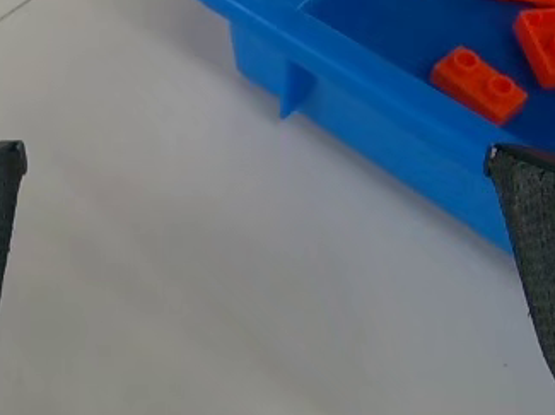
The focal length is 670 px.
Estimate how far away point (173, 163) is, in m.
0.24
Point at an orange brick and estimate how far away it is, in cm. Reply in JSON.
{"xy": [461, 75], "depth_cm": 23.3}
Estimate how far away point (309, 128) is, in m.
0.24
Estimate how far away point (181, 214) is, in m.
0.23
